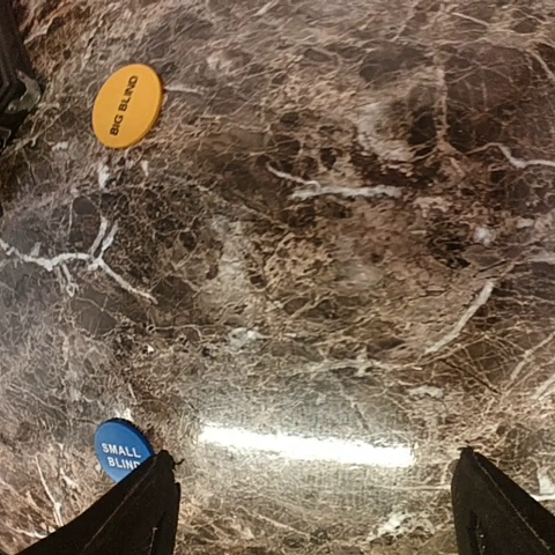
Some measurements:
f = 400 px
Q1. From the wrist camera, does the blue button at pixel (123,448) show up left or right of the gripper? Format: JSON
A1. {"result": "left"}

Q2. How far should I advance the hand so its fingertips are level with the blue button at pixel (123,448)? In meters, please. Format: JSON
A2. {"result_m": 0.079}

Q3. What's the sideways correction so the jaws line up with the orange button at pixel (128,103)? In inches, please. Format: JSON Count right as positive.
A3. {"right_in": -4.0}

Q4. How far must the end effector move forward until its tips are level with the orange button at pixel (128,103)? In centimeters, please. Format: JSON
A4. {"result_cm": 14.7}

